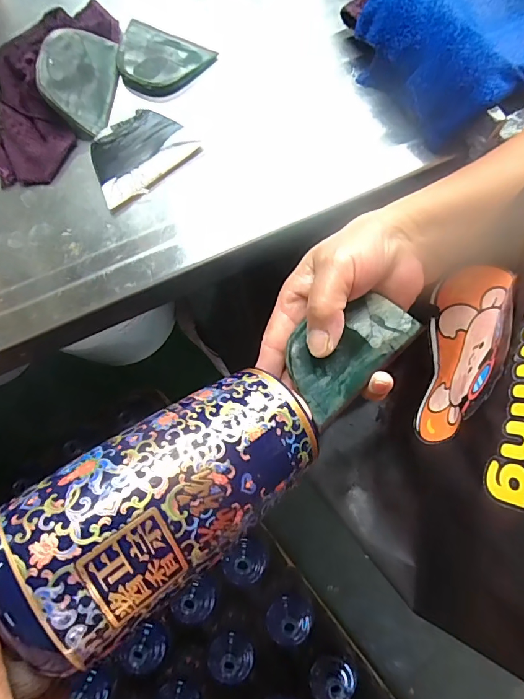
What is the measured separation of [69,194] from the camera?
315mm

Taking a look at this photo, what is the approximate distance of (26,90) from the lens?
32.3 centimetres

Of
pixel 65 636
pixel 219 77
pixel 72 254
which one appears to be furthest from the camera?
pixel 219 77

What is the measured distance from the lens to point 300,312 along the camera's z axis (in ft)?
0.857

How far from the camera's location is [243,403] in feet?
0.728

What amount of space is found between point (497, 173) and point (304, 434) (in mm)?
203

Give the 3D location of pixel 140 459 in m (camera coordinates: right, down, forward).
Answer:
(-0.057, 0.052, 0.193)

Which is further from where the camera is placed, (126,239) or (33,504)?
(126,239)

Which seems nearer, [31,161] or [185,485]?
[185,485]

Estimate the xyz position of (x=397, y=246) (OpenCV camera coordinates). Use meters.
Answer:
(0.085, -0.065, 0.255)

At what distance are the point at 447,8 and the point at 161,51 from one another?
0.216 m

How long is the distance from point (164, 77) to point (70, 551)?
340mm

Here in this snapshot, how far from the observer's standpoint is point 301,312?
10.28 inches

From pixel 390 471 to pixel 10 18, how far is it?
1.709 ft

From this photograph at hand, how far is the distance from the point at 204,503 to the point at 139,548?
0.033 metres

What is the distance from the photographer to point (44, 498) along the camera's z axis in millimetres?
181

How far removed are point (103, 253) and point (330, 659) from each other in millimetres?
672

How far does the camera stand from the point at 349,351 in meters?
0.259

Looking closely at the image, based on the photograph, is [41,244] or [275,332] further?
[41,244]

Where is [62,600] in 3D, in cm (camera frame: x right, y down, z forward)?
(-7.8, 9.8, 16.0)

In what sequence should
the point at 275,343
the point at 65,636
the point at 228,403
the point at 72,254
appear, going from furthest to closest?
the point at 72,254 > the point at 275,343 > the point at 228,403 > the point at 65,636

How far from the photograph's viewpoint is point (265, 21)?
1.225ft

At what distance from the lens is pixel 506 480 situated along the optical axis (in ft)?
0.592
